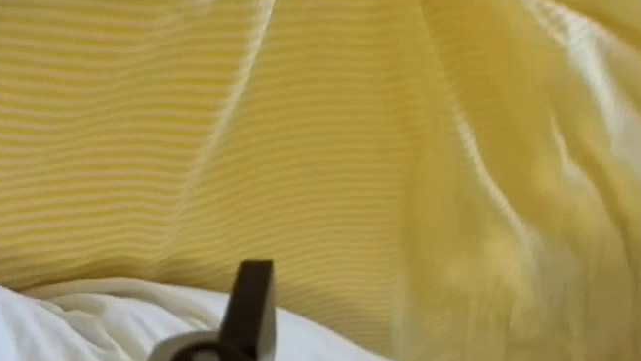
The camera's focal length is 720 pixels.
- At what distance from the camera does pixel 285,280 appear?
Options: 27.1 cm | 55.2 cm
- 55.2 cm
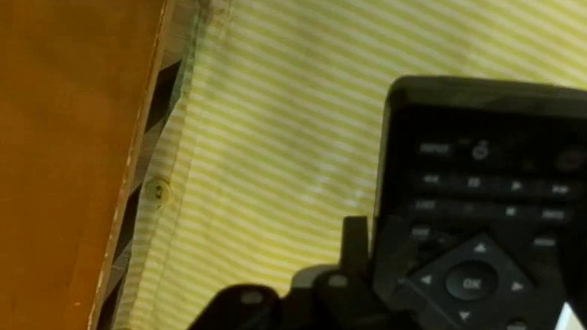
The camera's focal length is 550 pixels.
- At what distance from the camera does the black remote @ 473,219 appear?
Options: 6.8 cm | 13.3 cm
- 13.3 cm
